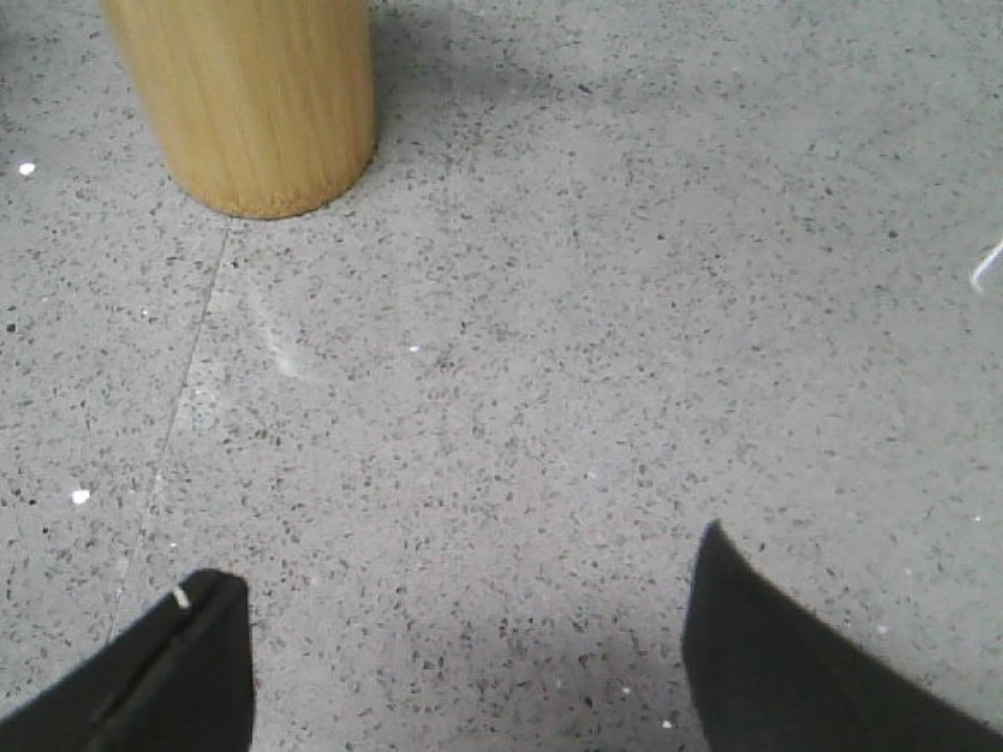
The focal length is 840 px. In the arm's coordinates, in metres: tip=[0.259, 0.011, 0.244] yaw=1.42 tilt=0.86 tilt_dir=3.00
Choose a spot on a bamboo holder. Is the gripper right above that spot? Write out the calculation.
Bamboo holder: at (253, 86)
Where the gripper would land: (471, 738)
Error right in the picture ~ -0.061 m
Error up in the picture ~ 0.172 m
Picture right, in the arm's axes = (cos(yaw), sin(yaw)) = (cos(1.42), sin(1.42)) = (0.150, 0.989)
Picture up, in the arm's axes = (-sin(yaw), cos(yaw)) = (-0.989, 0.150)
Move = error right * picture right + error up * picture up = -0.061 * (0.150, 0.989) + 0.172 * (-0.989, 0.150) = (-0.179, -0.035) m
New position = tip + move = (0.259, 0.011) + (-0.179, -0.035) = (0.080, -0.024) m
Distance to move = sqrt((-0.179)**2 + (-0.035)**2) = 0.182 m
Lined up (within 0.02 m)? 0.182 >= 0.02, so no
